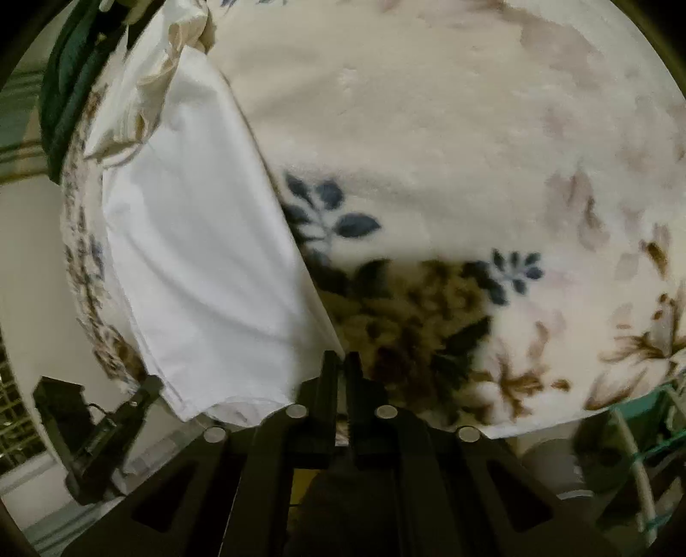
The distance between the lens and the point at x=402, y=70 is 79mm.
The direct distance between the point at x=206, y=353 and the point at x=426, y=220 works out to 197mm.
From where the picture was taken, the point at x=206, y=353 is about 201mm away.
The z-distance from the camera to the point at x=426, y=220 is 110mm.
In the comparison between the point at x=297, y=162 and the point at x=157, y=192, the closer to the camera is the point at x=297, y=162.
